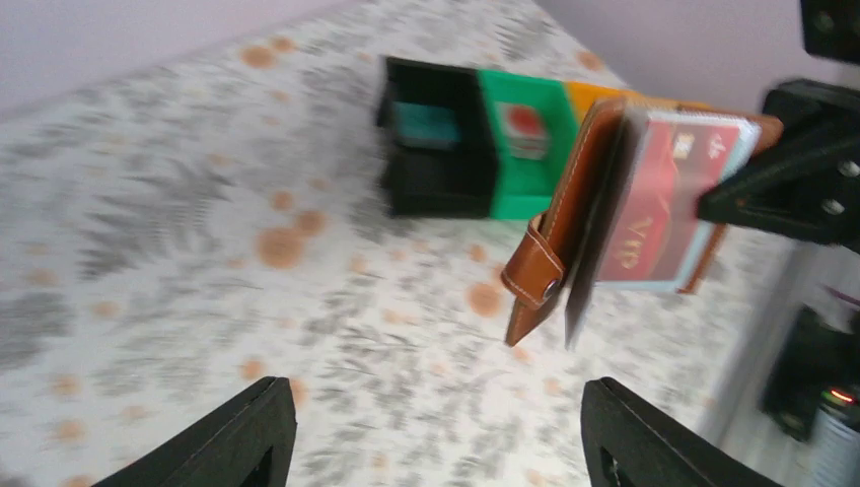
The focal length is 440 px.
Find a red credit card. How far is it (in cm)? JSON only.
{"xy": [685, 152], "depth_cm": 20.5}
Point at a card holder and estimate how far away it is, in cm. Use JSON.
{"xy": [545, 264], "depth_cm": 17.3}
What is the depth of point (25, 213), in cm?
38.5
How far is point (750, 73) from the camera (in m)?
0.681
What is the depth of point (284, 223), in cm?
45.1
